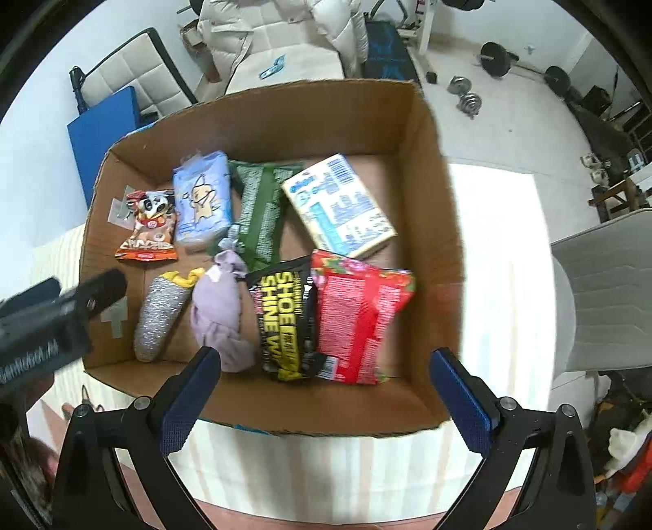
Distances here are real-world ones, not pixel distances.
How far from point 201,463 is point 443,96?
1.676 m

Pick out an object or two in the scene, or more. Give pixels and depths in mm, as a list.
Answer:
- open cardboard box (435, 196): 156 mm
- black shoe-shine pack (285, 318): 200 mm
- red pack (361, 318): 179 mm
- blue tissue pack (202, 197): 213 mm
- silver scrubber (159, 313): 213 mm
- orange snack bag (149, 228): 224 mm

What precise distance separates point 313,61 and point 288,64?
8.9 cm

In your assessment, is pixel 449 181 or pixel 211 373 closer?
pixel 211 373

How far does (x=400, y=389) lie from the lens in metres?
0.189

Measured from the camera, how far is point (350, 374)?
19.3 centimetres

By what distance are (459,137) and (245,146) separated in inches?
46.60

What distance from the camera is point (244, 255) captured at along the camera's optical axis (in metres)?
0.219

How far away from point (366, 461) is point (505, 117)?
1.704 meters

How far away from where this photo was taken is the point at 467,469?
0.667 ft

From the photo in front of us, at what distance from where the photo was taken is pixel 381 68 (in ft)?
2.878

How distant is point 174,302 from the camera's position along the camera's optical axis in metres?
0.218

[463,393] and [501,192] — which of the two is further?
[501,192]

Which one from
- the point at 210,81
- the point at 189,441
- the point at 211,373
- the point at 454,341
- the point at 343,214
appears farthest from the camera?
the point at 210,81

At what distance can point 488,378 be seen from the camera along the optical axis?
219mm

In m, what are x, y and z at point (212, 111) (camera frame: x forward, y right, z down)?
(0.171, -0.099, -0.145)

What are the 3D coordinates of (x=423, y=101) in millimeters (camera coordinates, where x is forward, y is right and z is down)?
(143, 74, -130)

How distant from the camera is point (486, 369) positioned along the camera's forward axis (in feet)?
0.722
